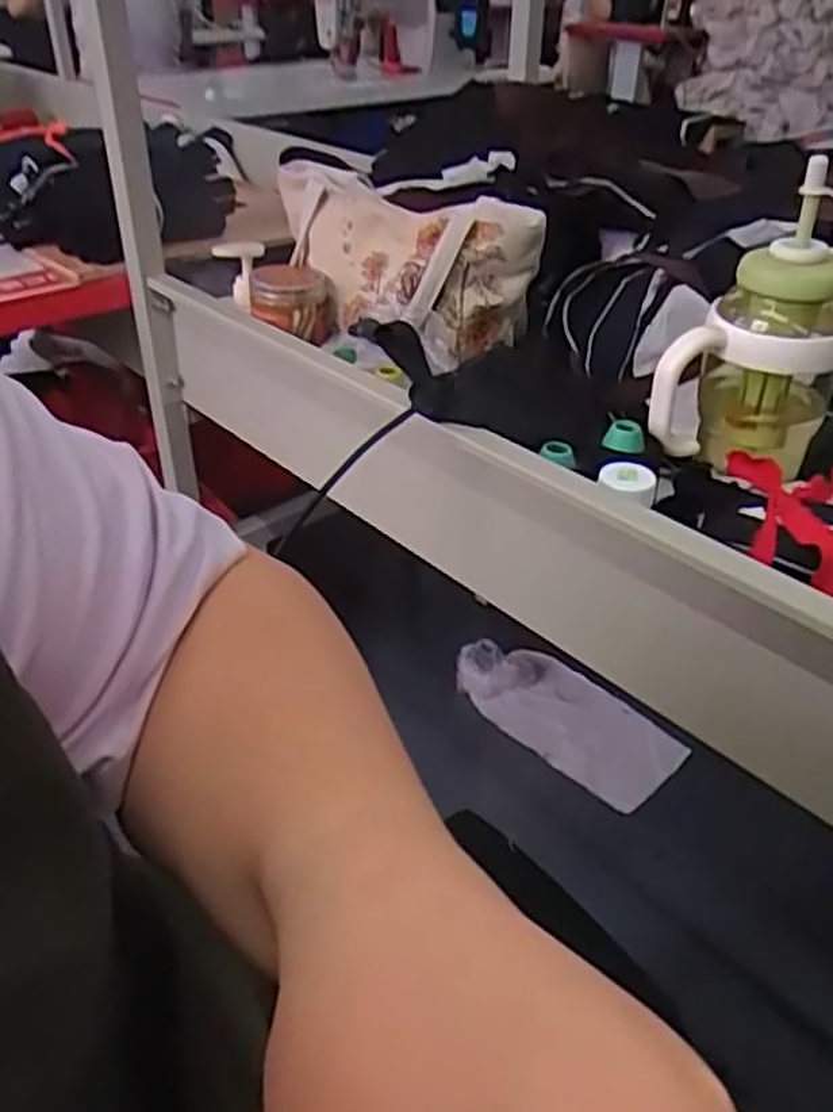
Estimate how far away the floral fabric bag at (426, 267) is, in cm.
81.6
